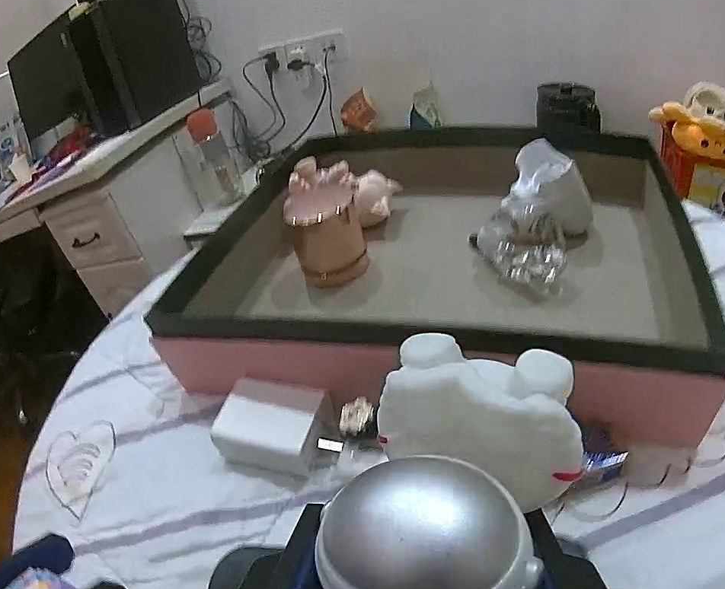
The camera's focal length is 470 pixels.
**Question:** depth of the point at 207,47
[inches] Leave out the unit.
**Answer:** 47.1

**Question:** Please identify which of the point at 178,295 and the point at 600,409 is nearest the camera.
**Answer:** point at 600,409

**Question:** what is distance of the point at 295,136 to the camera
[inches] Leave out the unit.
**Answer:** 51.2

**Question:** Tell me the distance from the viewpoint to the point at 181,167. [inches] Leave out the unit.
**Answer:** 44.2

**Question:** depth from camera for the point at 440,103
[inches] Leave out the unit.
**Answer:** 44.0

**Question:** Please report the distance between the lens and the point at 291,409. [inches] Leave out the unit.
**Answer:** 8.3

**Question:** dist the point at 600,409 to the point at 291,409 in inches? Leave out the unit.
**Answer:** 5.4

